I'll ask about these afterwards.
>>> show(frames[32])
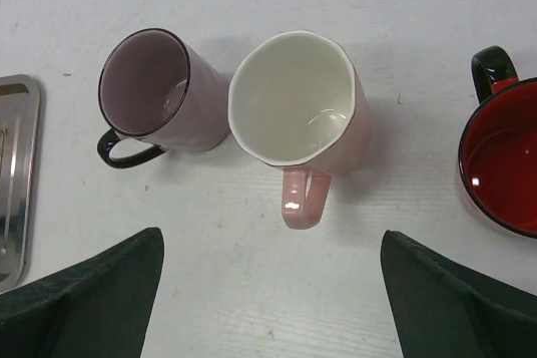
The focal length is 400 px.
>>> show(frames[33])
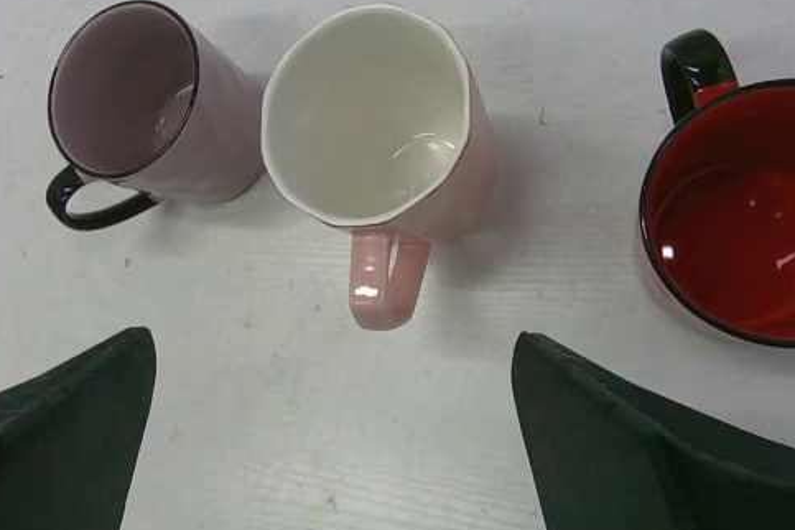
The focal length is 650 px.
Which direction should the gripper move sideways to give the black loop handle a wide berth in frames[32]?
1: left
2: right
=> 1
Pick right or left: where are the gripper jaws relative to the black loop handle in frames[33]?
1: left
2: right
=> 1
